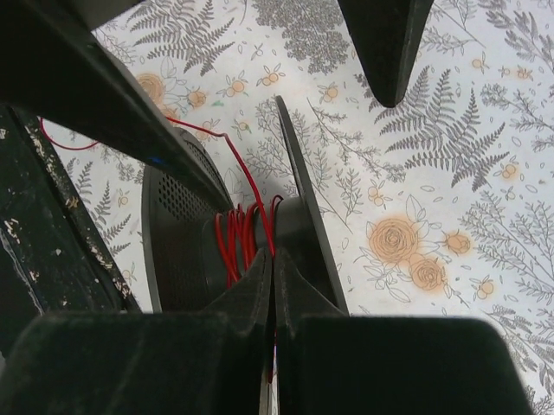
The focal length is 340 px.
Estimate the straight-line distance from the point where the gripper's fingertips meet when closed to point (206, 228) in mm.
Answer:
65

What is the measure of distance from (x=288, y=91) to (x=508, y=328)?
0.293 meters

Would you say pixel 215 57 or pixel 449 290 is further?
pixel 215 57

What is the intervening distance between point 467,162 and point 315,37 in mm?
191

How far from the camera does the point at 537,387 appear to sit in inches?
11.05

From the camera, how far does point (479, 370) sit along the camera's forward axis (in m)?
0.030

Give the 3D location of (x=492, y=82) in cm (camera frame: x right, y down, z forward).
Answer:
(20.4, -12.2, 31.8)

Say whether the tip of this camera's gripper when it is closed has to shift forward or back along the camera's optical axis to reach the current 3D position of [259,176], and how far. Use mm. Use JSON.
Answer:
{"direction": "forward", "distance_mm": 179}

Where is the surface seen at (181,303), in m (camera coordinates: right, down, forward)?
(-0.042, 0.040, 0.148)

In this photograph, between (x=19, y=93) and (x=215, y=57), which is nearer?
(x=19, y=93)

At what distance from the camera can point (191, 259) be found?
0.566 ft

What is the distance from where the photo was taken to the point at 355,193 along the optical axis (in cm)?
31.7

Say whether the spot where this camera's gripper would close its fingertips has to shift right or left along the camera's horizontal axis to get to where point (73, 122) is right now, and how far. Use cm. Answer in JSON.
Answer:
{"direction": "left", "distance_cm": 4.5}

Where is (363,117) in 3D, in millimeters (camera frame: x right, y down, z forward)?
(82, -91, 326)

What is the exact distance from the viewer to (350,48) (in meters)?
0.337

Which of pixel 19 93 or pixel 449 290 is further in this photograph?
pixel 449 290

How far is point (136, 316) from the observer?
0.034 metres

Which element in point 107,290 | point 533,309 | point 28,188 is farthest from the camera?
point 28,188

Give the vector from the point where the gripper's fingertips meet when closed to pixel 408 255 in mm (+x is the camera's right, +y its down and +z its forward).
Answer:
(119, 21, 156)

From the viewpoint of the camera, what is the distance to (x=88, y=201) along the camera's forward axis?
34.2 centimetres

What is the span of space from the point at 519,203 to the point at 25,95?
0.356m

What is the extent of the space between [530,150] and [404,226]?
0.134m

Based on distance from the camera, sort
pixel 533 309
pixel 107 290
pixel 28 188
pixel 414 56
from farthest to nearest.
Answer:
pixel 28 188, pixel 107 290, pixel 533 309, pixel 414 56

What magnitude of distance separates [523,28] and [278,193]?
282 millimetres

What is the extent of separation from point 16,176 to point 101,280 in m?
0.149

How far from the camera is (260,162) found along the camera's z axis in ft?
1.083

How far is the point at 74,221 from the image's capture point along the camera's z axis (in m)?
0.350
